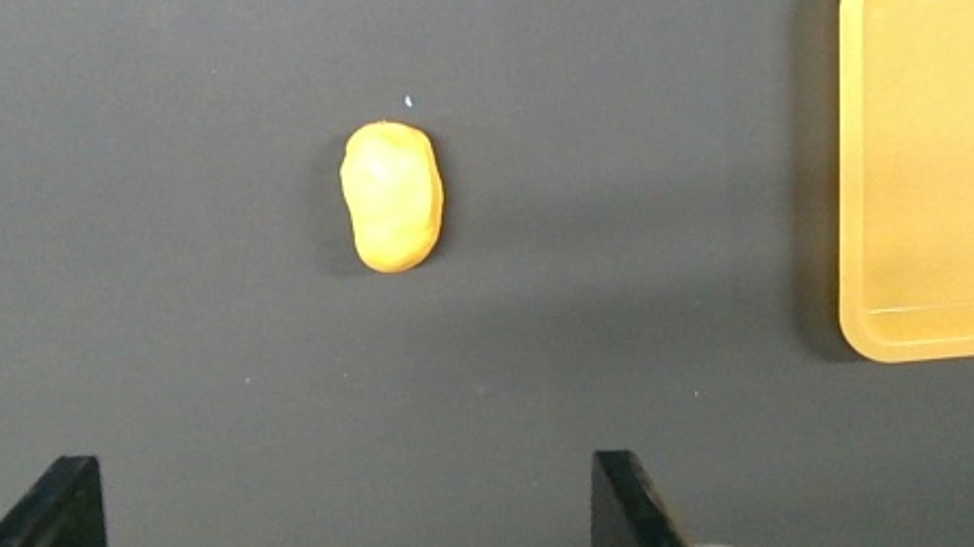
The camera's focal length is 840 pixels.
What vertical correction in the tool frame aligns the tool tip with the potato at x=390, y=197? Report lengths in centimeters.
2.9 cm up.
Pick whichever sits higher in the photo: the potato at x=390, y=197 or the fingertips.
The potato at x=390, y=197.
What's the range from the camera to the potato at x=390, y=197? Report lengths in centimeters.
49.6 cm.
